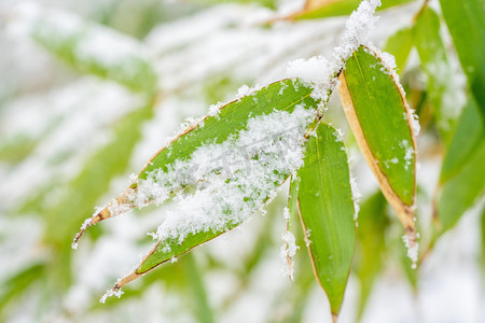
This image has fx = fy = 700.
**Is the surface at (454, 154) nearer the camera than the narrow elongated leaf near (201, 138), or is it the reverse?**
narrow elongated leaf near (201, 138)

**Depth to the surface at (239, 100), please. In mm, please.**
269

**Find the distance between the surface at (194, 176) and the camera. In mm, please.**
266

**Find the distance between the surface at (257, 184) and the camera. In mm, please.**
260

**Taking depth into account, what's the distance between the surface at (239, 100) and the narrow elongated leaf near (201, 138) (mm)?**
21

